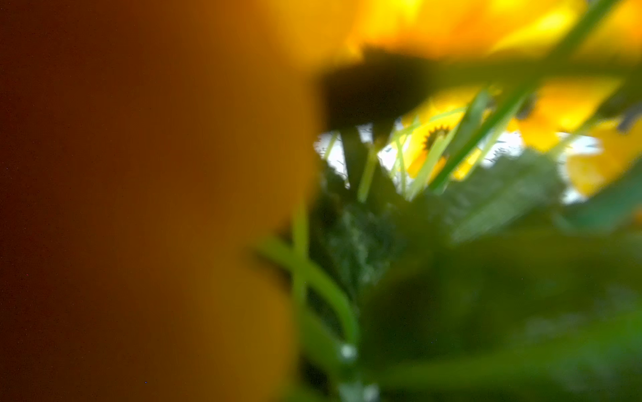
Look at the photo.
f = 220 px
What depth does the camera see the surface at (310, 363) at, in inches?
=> Approximately 2.7 in.
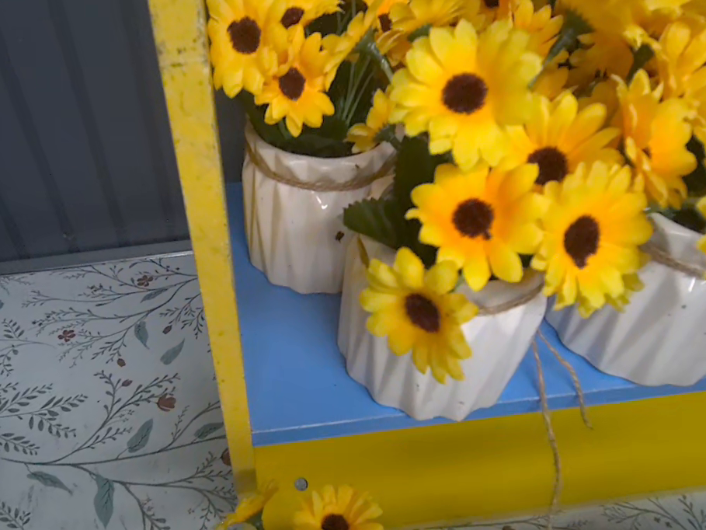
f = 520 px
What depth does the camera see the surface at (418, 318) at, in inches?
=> Approximately 5.9 in.
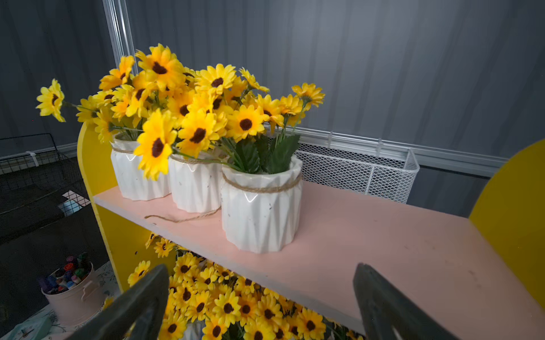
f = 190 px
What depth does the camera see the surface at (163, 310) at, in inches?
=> Approximately 3.5 in.
